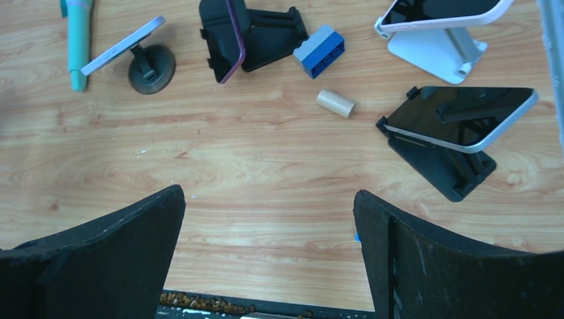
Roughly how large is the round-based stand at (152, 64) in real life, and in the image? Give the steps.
Actual size ≈ 8.9 cm
Edges: (152, 45), (152, 94)
Size in the image = 94 − 45 = 49 px
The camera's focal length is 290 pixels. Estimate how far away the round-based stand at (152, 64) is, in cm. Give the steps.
Depth = focal length × actual size ÷ size in the image = 290 × 8.9 ÷ 49 = 52.7 cm
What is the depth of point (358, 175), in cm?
38.4
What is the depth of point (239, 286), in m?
0.39
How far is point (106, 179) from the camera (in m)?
0.48
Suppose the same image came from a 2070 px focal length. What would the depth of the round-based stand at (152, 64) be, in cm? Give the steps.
Depth = focal length × actual size ÷ size in the image = 2070 × 8.9 ÷ 49 = 376.0 cm
